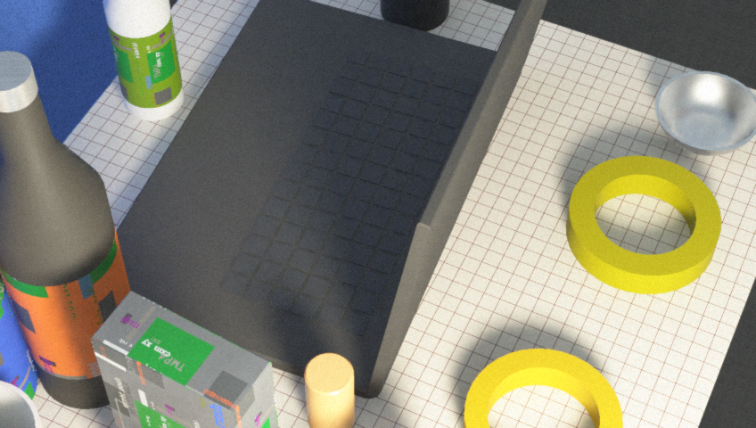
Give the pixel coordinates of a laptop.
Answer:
[320, 182]

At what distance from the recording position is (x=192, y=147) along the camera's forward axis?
1.11 metres

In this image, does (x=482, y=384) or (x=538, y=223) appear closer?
(x=482, y=384)

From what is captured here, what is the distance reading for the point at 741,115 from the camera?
1.13 metres

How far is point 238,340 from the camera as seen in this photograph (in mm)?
1003

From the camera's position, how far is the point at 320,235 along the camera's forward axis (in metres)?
1.06

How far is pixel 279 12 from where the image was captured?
3.953 feet

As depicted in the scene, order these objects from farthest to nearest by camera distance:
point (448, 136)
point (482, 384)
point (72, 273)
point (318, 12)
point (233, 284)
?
point (318, 12) > point (448, 136) > point (233, 284) > point (482, 384) > point (72, 273)

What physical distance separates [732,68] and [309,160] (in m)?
1.36

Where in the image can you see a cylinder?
[330, 391]

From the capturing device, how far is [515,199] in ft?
3.60

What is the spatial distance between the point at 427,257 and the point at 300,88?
0.30m

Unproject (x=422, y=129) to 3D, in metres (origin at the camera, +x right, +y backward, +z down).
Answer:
(0.035, -1.123, -0.067)

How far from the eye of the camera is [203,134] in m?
1.12

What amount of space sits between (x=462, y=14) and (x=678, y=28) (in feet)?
3.99

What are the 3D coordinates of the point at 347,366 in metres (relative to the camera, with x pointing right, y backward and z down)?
(-0.020, -0.932, 0.101)

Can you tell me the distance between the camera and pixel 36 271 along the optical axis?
2.792 ft

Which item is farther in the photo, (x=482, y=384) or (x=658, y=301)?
(x=658, y=301)

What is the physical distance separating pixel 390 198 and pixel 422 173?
0.115ft
